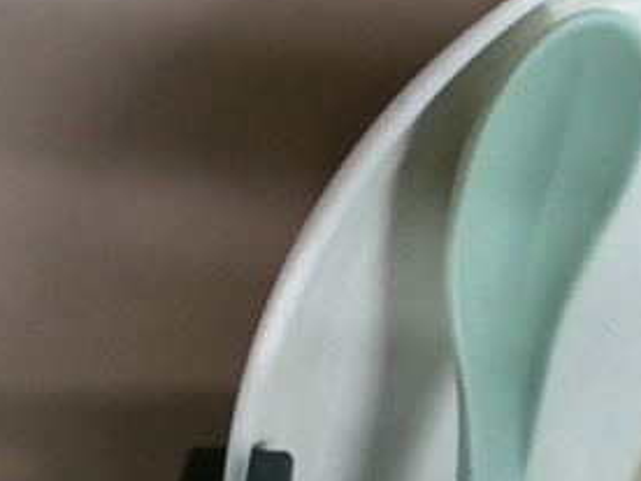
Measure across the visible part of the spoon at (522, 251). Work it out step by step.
Actual size ≈ 9.5 cm
Edges: (458, 460), (597, 12)
Apparent size = √((597 - 458)² + (460 - 12)²) = 469 px
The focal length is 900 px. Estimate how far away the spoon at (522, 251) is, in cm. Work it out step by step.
Depth = focal length × actual size / apparent size = 900 × 9.5 / 469 = 18.2 cm
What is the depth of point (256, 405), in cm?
15.6
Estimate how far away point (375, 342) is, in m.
0.185
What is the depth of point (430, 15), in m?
0.186
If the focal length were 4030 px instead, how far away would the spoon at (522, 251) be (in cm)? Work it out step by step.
Depth = focal length × actual size / apparent size = 4030 × 9.5 / 469 = 81.6 cm
